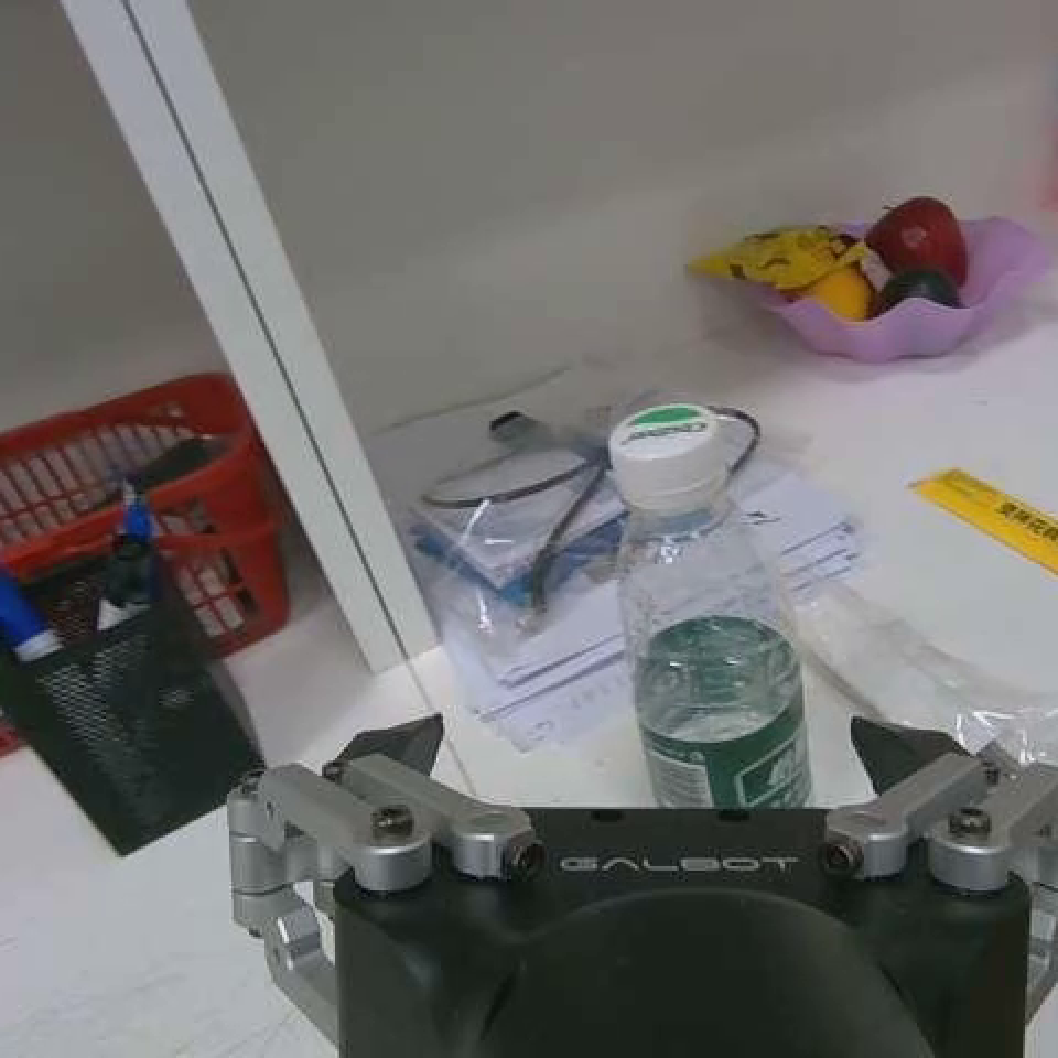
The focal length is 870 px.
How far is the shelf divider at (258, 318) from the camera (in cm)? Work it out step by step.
Physical size ≈ 3.8 cm
Opposite edges: (216, 338), (302, 299)
Apparent size = √((302 - 216)² + (338 - 299)²) = 94 px
Distance = focal length · physical size / apparent size = 870 · 3.8 / 94 = 35.2 cm
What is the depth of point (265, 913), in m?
0.163
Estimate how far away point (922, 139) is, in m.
0.763
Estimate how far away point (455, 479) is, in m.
0.532
